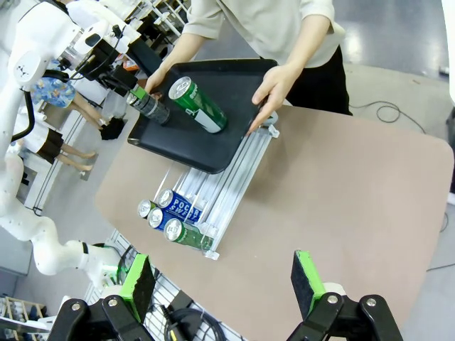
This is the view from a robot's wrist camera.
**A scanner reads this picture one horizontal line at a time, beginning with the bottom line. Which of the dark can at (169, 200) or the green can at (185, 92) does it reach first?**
The dark can.

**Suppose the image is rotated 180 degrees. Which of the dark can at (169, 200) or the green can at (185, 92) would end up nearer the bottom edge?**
The green can.

